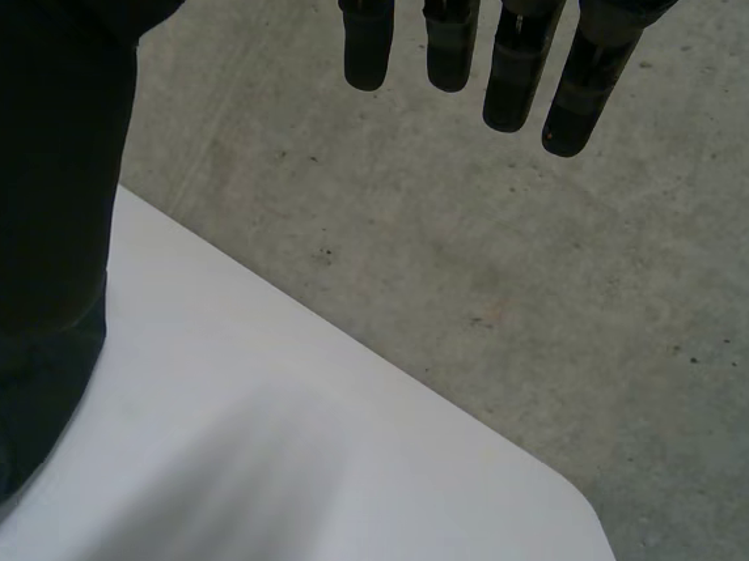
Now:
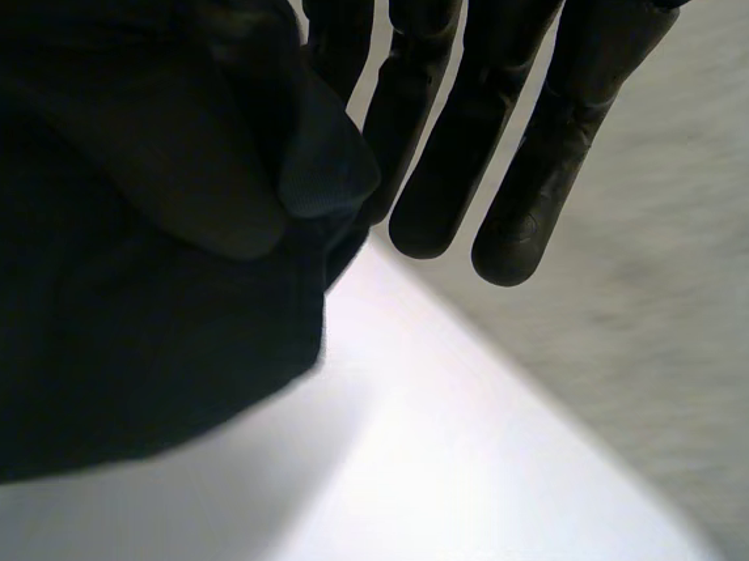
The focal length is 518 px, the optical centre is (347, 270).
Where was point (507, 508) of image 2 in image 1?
[391, 507]
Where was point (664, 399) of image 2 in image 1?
[520, 388]
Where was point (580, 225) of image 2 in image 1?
[430, 253]
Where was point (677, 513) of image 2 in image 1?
[543, 481]
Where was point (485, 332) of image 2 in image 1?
[365, 357]
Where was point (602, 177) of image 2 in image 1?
[440, 211]
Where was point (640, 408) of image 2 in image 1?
[503, 399]
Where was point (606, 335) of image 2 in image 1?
[466, 342]
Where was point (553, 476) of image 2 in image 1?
[432, 473]
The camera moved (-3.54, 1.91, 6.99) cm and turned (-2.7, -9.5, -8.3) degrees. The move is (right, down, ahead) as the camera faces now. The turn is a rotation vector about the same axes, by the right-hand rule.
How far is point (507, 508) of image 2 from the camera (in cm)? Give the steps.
Match in image 1: (391, 507)
Lens distortion: small
With the camera's turn undone = (391, 507) rotated by (2.7, 9.5, 8.3) degrees = (444, 493)
Shift in x = 444 - 507 = -63 px
Pixels from centre = 444 - 347 = 97 px
Depth = (focal length * move right - pixels from centre * move ahead) / shift = (518 * (-3.54) - 97 * 6.99) / (-63) = (-1833.72 - 678.03) / (-63) = -2511.75 / (-63) = 39.9 cm
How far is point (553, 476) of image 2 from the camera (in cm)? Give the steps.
Match in image 1: (432, 473)
Lens distortion: small
With the camera's turn undone = (432, 473) rotated by (2.7, 9.5, 8.3) degrees = (491, 469)
Shift in x = 491 - 553 = -62 px
Pixels from centre = 491 - 347 = 144 px
Depth = (focal length * move right - pixels from centre * move ahead) / shift = (518 * (-3.54) - 144 * 6.99) / (-62) = (-1833.72 - 1006.56) / (-62) = -2840.28 / (-62) = 45.8 cm
